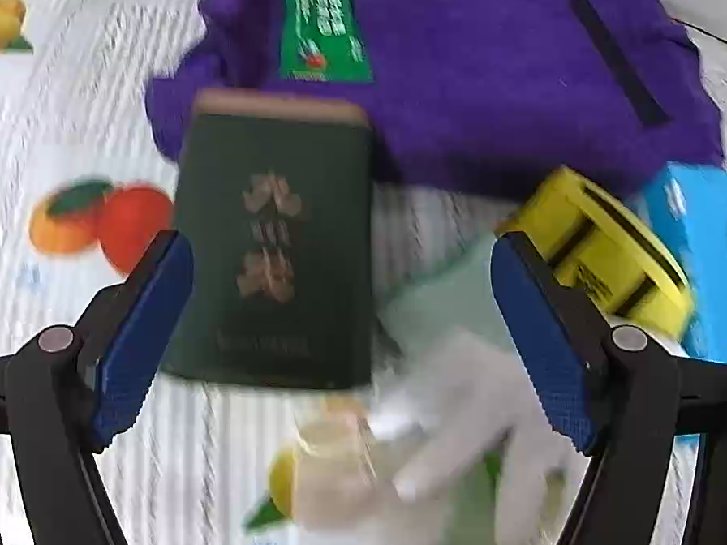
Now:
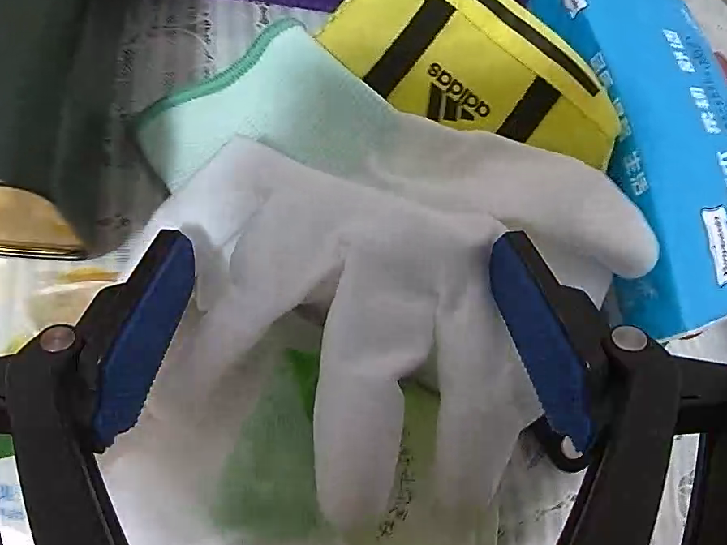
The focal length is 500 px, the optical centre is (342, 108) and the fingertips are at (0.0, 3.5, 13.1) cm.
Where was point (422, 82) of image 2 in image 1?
[568, 272]
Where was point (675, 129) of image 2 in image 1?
out of view
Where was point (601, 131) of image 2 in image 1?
[681, 313]
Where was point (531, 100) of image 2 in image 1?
[638, 288]
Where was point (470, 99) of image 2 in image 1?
[599, 285]
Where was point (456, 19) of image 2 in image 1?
[597, 234]
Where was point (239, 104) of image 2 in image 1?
[455, 300]
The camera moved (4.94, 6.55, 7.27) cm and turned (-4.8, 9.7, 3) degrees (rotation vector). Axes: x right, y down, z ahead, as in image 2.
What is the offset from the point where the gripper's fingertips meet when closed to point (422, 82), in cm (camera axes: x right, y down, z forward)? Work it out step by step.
Same point in image 1: (568, 272)
Lens distortion: too large to triangulate
Depth by eye ≈ 16.5 cm
Right of the camera = (x − centre x) × depth / focal length = (422 − 342) × 16.5 / 500 = 2.6 cm
Down from the camera = (y − centre y) × depth / focal length = (82 − 108) × 16.5 / 500 = -0.9 cm
From the fingertips = (right, down, depth) − fingertips = (2.6, -0.9, 16.5) − (0.0, 3.5, 13.1) = (2.6, -4.4, 3.4) cm
Between the fingers? no
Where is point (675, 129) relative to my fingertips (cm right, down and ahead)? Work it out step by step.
Same point in image 1: out of view, so can't triangulate
Depth by eye ≈ 14.7 cm
Right of the camera ≈ 11.7 cm
Down from the camera ≈ 0.7 cm
From the fingertips = (right, down, depth) − fingertips = (11.7, 0.7, 14.7) − (0.0, 3.5, 13.1) = (11.7, -2.8, 1.6) cm
Between the fingers? no
